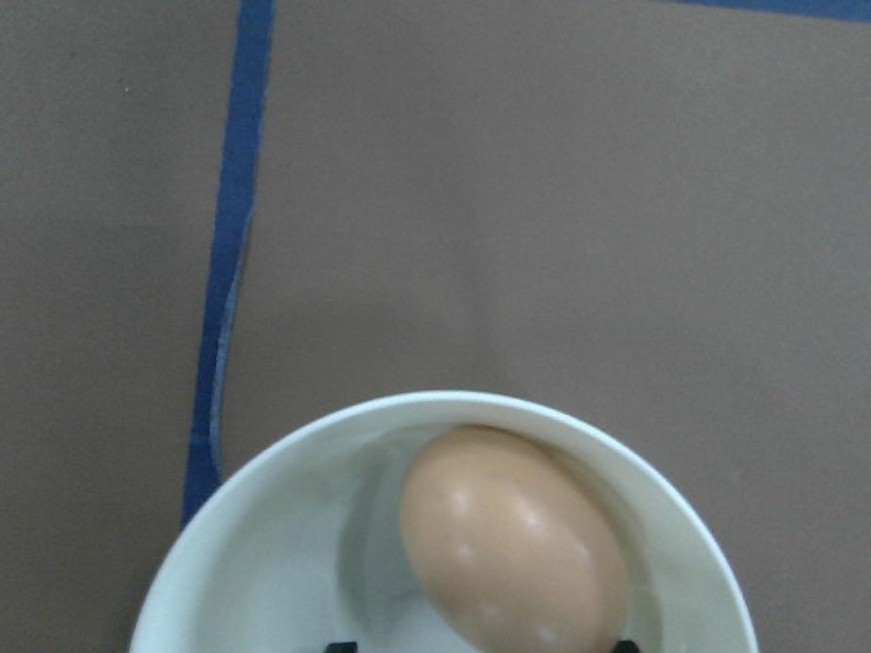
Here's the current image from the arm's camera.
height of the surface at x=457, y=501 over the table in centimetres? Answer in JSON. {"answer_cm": 3.4}
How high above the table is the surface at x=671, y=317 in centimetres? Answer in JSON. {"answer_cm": 0.0}
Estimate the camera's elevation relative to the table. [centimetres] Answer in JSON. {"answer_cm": 17.2}
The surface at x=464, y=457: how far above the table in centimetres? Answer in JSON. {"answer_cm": 3.0}
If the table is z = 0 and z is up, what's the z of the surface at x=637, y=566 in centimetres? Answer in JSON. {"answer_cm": 2.1}
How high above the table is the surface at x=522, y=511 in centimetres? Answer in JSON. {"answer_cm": 3.8}
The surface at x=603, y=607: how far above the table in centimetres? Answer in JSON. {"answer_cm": 3.5}
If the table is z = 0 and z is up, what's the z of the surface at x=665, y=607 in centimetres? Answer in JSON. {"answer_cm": 2.2}
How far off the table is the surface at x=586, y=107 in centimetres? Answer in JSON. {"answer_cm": 0.0}
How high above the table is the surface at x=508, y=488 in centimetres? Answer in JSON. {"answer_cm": 3.6}
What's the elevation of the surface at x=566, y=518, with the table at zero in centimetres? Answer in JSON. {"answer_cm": 3.5}
